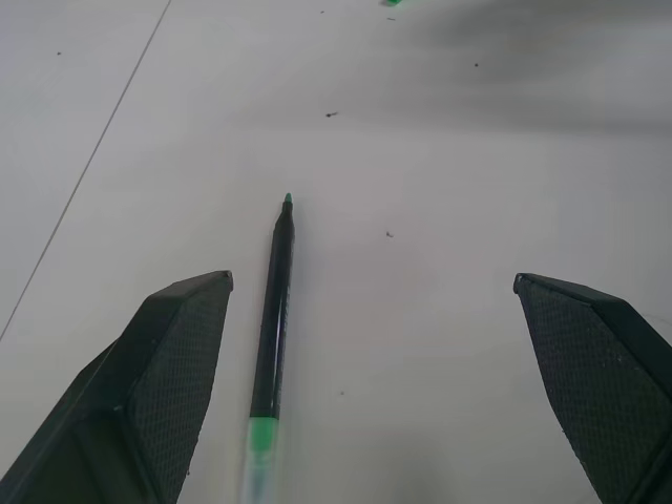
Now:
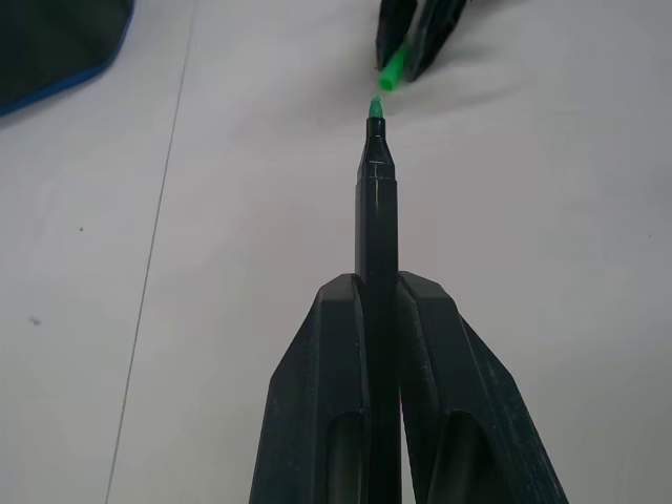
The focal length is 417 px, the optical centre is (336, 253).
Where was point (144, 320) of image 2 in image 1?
[96, 154]
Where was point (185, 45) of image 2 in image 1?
out of view
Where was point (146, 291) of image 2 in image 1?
[105, 129]
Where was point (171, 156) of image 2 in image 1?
[163, 18]
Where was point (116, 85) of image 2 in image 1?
out of view
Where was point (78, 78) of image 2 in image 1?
out of view
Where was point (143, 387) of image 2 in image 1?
[79, 210]
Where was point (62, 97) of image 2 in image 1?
out of view
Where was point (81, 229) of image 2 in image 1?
[49, 64]
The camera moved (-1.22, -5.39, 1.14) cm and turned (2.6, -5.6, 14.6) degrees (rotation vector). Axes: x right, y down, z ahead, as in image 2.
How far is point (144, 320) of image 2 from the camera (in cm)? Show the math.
In image 1: (96, 154)
Lens distortion: small
Without the rotation = (96, 154) rotated by (-2.6, 5.6, -14.6) degrees = (135, 233)
Parallax in y = 233 - 320 = -87 px
Pixels from centre = 233 - 253 = -20 px
Depth = (focal length * move down - pixels from centre * move ahead) / parallax = (417 * (-5.39) - (-20) * 1.14) / (-87) = (-2247.63 - (-22.8)) / (-87) = -2224.83 / (-87) = 25.6 cm
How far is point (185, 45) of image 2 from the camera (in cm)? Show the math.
In image 1: out of view, so can't triangulate
Depth ~ 39.6 cm
